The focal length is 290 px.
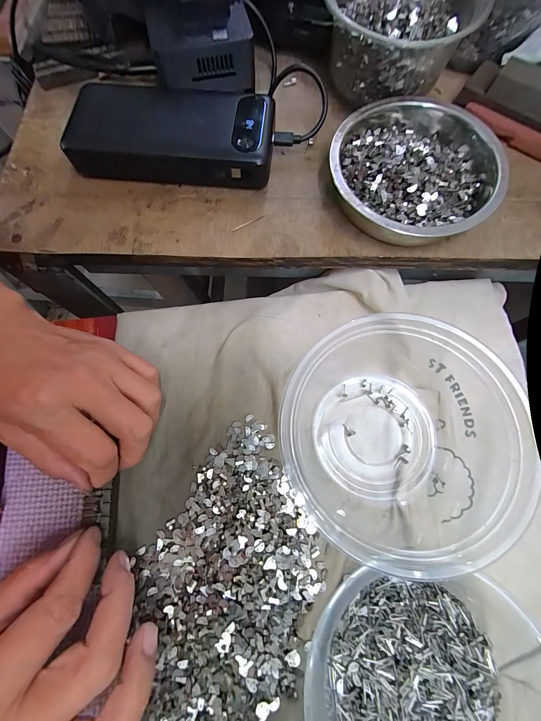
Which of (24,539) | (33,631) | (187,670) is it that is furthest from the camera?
(24,539)

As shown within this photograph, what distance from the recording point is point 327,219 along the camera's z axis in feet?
0.744

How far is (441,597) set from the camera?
0.562 ft

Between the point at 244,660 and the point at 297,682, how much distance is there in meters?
0.036

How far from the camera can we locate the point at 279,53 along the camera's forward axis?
0.282 metres

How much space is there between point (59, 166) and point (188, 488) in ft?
0.921

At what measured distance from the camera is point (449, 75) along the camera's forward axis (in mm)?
258

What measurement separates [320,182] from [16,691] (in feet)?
1.102

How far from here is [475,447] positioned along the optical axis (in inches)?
8.50

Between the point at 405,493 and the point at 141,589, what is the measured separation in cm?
18.0

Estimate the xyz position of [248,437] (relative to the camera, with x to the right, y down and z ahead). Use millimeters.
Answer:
(-16, 55, 206)

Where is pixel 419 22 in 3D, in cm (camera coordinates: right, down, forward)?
(10.5, -23.8, 20.3)

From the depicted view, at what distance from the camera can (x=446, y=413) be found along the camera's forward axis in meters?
0.222

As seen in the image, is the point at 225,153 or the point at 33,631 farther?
the point at 225,153

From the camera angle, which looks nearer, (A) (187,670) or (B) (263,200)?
(A) (187,670)

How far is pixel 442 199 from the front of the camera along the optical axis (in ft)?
0.669

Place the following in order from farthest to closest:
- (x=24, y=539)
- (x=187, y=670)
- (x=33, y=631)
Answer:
(x=24, y=539)
(x=187, y=670)
(x=33, y=631)

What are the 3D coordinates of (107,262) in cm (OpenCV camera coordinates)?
(-13.2, -7.9, 23.3)

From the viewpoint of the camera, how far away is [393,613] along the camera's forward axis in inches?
6.67

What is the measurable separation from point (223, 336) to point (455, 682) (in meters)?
0.249

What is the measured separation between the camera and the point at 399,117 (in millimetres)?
234
